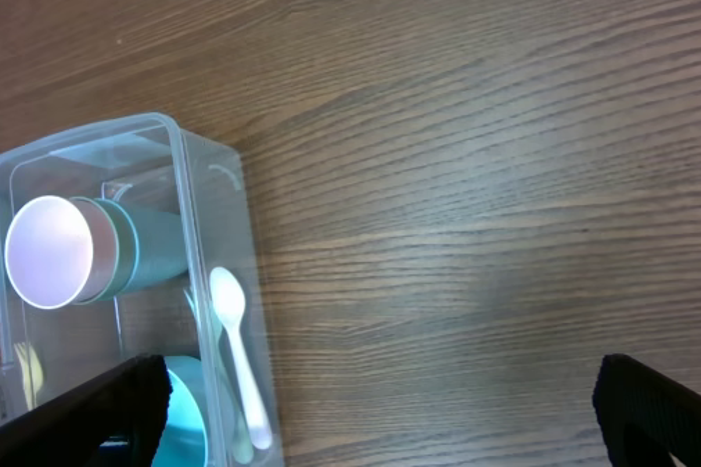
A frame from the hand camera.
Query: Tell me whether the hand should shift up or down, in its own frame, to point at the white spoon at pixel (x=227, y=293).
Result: Down
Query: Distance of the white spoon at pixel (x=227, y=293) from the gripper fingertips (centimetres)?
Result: 32.0 cm
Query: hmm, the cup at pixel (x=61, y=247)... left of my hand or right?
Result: Left
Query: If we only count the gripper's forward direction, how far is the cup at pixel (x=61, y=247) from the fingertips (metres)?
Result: 0.187 m
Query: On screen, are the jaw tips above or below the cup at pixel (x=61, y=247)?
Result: Below
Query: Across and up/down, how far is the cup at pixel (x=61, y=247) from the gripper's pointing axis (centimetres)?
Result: 20.9 cm to the left; 7.1 cm down
